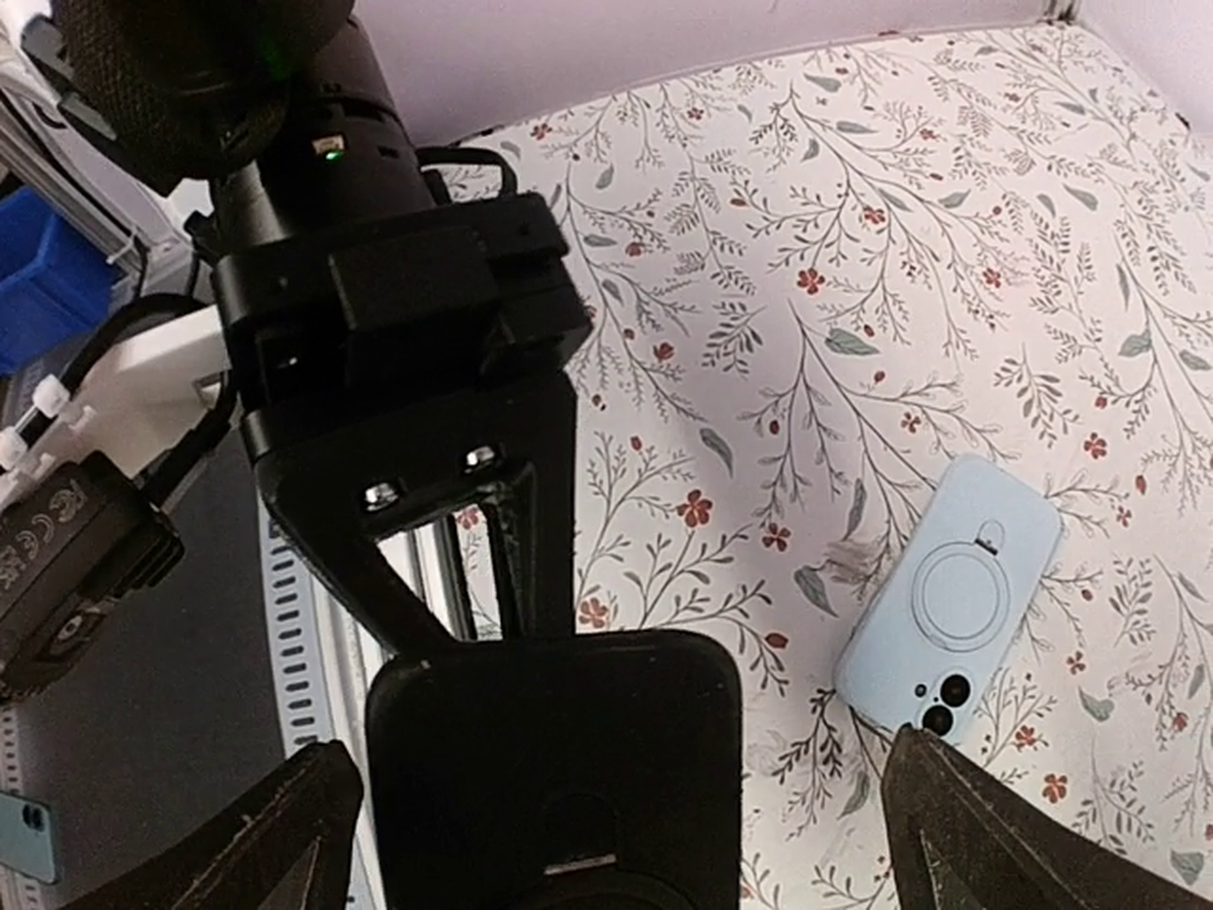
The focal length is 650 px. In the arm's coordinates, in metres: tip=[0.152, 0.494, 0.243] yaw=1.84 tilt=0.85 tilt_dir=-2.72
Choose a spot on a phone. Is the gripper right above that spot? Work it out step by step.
Phone: at (929, 645)
Where the gripper would land: (635, 770)
Error right in the picture ~ 0.120 m
Error up in the picture ~ 0.030 m
Picture right, in the arm's axes = (cos(yaw), sin(yaw)) = (cos(1.84), sin(1.84)) = (-0.266, 0.964)
Picture up, in the arm's axes = (-sin(yaw), cos(yaw)) = (-0.964, -0.266)
Move = error right * picture right + error up * picture up = 0.120 * (-0.266, 0.964) + 0.030 * (-0.964, -0.266) = (-0.061, 0.108) m
Goal = tip + move = (0.152, 0.494) + (-0.061, 0.108) = (0.091, 0.602) m
Length of the move = sqrt((-0.061)**2 + 0.108**2) = 0.124 m
Lined up (within 0.02 m)? 0.124 >= 0.02, so no
